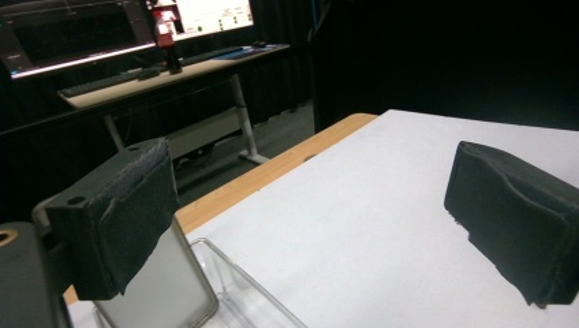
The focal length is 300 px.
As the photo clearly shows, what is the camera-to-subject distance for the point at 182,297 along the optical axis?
264mm

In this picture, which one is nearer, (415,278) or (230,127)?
(415,278)

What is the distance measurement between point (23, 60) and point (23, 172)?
663 mm

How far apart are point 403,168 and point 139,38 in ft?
4.81

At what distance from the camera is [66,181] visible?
1666 millimetres

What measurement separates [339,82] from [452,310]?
56.37 inches

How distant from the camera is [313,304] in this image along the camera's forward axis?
27.8cm

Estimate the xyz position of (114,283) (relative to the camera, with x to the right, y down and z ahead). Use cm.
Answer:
(-3.9, 2.7, 6.7)

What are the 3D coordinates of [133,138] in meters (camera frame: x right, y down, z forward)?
(-0.927, -0.148, 1.765)

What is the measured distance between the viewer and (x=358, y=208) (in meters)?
0.39

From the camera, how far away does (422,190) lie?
1.331 feet

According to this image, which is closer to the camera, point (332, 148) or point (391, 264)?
point (391, 264)

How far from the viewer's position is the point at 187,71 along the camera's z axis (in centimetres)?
126.0

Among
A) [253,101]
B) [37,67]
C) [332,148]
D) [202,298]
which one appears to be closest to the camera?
[202,298]

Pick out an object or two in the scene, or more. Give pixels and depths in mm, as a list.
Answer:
- monitor [123,41]: 1397 mm
- slab [167,287]: 253 mm

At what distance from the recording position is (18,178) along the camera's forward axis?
1.52 meters

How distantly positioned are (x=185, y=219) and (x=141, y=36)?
4.354ft

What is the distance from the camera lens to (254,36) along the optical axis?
2.26 metres
